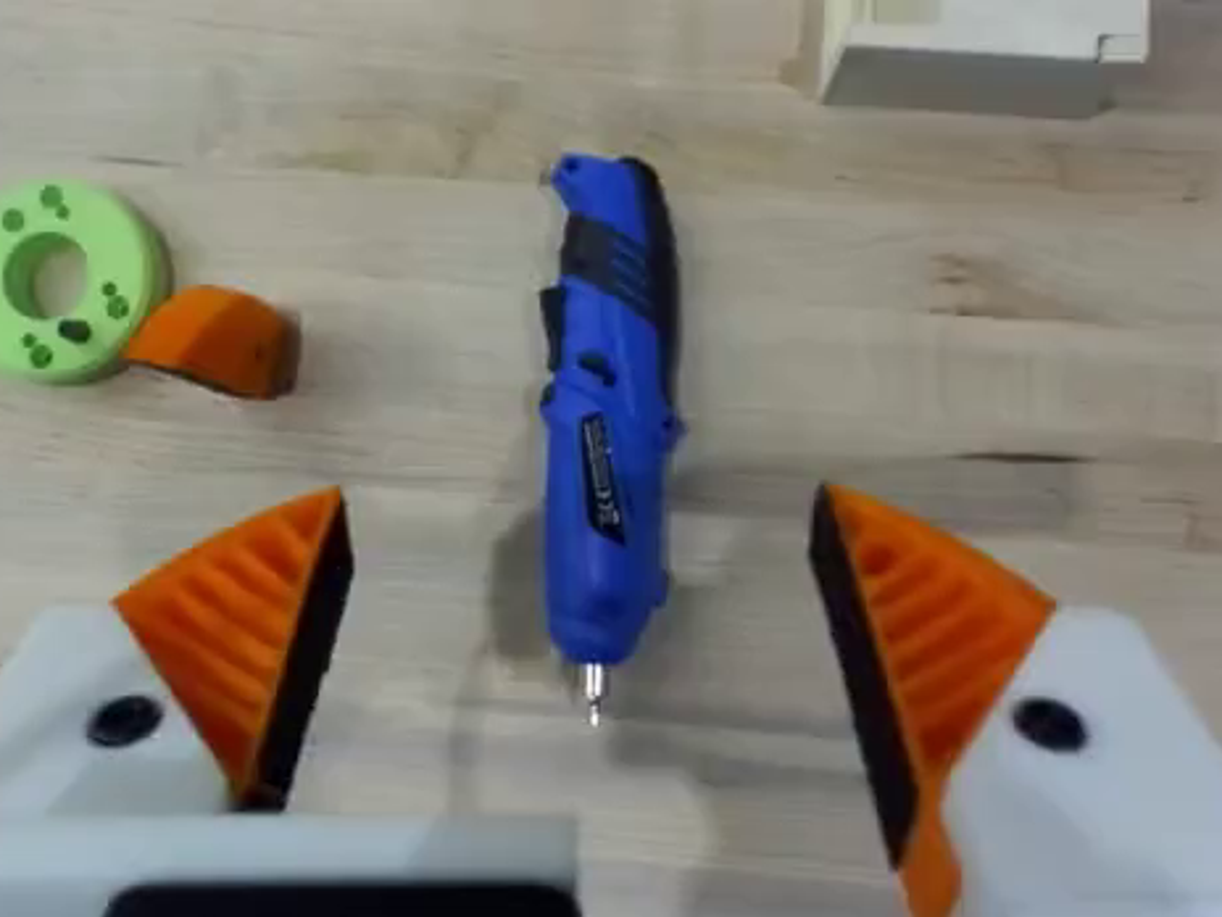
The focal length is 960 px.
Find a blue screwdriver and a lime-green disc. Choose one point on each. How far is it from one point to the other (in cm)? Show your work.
Blue screwdriver: at (612, 301), depth ~ 37.8 cm
Lime-green disc: at (38, 220), depth ~ 41.0 cm
Gap across the image ~ 24.6 cm
Depth gap = 41.0 - 37.8 = 3.2 cm
Total distance = sqrt(gap across the image**2 + depth gap**2) = sqrt(24.6**2 + 3.2**2) = 24.8 cm
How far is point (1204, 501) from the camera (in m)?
0.40
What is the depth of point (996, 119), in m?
0.41
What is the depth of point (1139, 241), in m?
0.41
